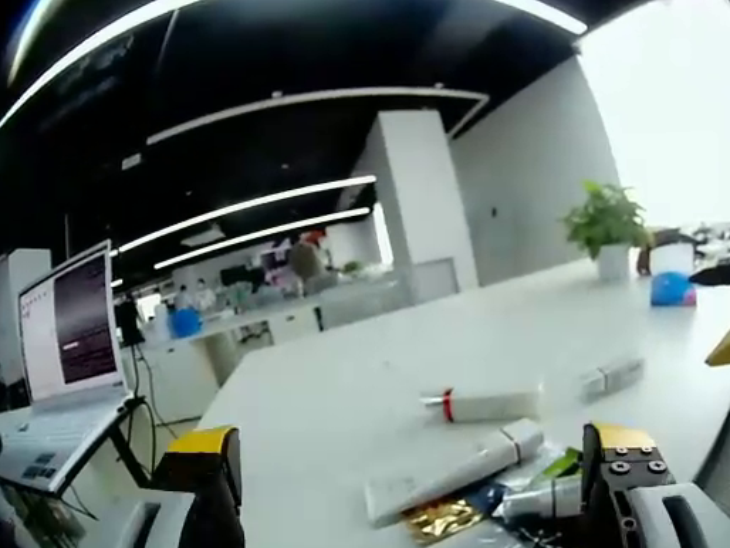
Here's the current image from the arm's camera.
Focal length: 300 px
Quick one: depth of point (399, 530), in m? Maybe 0.188 m.
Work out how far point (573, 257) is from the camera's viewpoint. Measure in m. I'd estimate 2.224 m.
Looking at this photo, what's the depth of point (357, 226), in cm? Looks like 542.9 cm.
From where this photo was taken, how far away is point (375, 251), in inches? Somewhere near 200.6 in.
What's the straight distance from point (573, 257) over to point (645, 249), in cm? ~174.5 cm
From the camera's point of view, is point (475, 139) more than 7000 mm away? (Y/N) N
